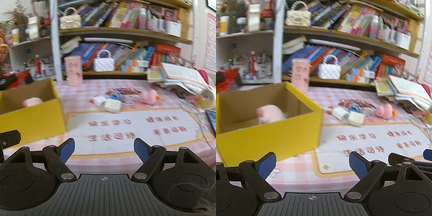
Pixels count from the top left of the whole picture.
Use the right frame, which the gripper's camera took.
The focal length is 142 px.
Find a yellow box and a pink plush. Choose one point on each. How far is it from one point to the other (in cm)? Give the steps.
Yellow box: at (267, 135), depth ≈ 26.3 cm
Pink plush: at (270, 114), depth ≈ 36.7 cm
Offset across the image ≈ 5.0 cm
Depth offset = 36.7 − 26.3 = 10.4 cm
Total distance = √(offset across the image² + depth offset²) = √(5.0² + 10.4²) = 11.5 cm
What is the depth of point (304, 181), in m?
0.283
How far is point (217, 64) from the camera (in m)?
0.687
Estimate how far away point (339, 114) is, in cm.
50.1
